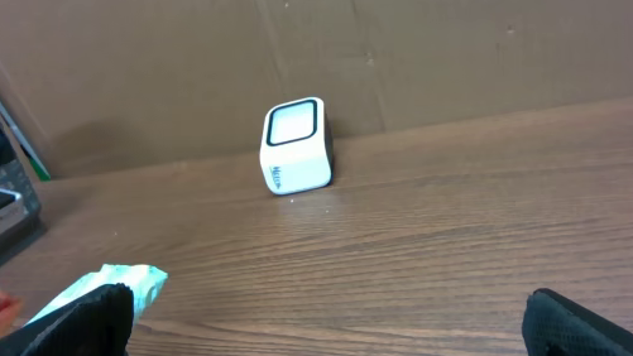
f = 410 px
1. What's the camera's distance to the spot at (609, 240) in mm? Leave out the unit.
321
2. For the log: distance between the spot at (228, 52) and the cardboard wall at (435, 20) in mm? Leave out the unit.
329
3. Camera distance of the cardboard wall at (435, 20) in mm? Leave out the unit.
537
